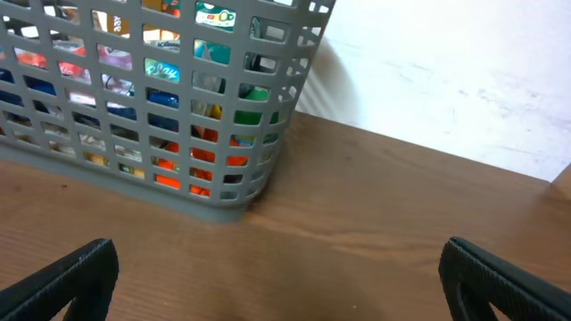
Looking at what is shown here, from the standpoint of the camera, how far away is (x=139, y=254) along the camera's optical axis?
269mm

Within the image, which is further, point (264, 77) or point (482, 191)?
point (482, 191)

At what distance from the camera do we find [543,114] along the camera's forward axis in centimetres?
56.0

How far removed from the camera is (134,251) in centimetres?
27.0

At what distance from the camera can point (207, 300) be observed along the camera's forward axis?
24.9 centimetres

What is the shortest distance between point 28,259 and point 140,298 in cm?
10.1

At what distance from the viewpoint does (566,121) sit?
56.1 cm

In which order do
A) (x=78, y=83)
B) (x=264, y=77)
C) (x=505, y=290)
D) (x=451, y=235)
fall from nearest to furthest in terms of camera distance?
1. (x=505, y=290)
2. (x=264, y=77)
3. (x=78, y=83)
4. (x=451, y=235)

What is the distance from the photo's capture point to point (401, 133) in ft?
2.043

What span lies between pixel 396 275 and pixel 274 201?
6.52 inches

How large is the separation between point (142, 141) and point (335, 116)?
44.8 cm

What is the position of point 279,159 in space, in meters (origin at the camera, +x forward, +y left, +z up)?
(0.459, 0.005, 0.000)

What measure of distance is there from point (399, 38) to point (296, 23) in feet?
1.355

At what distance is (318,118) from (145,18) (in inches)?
18.34

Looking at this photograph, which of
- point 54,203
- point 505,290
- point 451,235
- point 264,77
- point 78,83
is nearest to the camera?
point 505,290

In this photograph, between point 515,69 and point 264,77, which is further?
point 515,69

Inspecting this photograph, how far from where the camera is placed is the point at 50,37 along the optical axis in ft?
0.680

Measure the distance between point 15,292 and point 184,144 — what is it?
19.5 cm

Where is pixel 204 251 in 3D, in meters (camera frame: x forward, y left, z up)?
(0.289, 0.078, -0.092)

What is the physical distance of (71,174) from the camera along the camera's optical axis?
30.5cm

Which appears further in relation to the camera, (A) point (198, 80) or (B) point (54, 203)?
(B) point (54, 203)

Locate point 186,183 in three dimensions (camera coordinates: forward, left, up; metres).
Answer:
(0.282, 0.094, -0.023)

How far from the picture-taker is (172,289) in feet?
0.819
